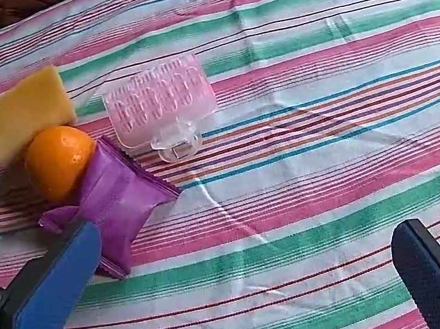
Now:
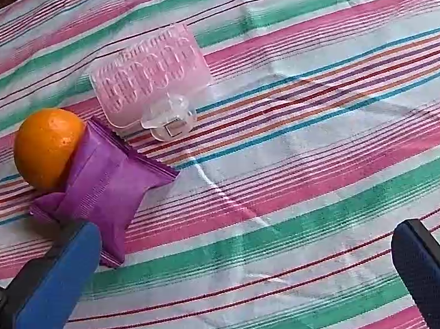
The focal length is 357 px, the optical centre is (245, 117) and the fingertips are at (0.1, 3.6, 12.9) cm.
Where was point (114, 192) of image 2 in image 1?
[123, 207]
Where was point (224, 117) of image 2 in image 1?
[228, 142]
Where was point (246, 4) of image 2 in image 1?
[249, 37]
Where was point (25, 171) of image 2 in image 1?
[35, 185]
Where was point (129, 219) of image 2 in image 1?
[136, 233]
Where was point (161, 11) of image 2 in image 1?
[169, 40]
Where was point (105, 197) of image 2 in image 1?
[114, 212]
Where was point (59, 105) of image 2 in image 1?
[70, 124]
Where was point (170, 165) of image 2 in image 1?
[176, 185]
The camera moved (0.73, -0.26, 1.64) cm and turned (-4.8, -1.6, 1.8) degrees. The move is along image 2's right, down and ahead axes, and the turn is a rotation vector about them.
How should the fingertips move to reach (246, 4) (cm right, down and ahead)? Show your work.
Same point in image 1: (249, 37)
Lens distortion: too large to triangulate
Depth by eye ≈ 24.2 cm
Right of the camera ≈ 0.1 cm
Down from the camera ≈ -8.0 cm
Offset = (right, down, depth) − fingertips = (0.1, -8.0, 24.2) − (0.1, 3.6, 12.9) = (0.0, -11.6, 11.3) cm
Between the fingers? no
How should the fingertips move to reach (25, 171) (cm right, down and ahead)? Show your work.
Same point in image 1: (35, 185)
Lens distortion: too large to triangulate
Depth by eye ≈ 17.2 cm
Right of the camera ≈ -12.4 cm
Down from the camera ≈ 3.1 cm
Offset = (right, down, depth) − fingertips = (-12.4, 3.1, 17.2) − (0.1, 3.6, 12.9) = (-12.5, -0.5, 4.3) cm
Between the fingers? no
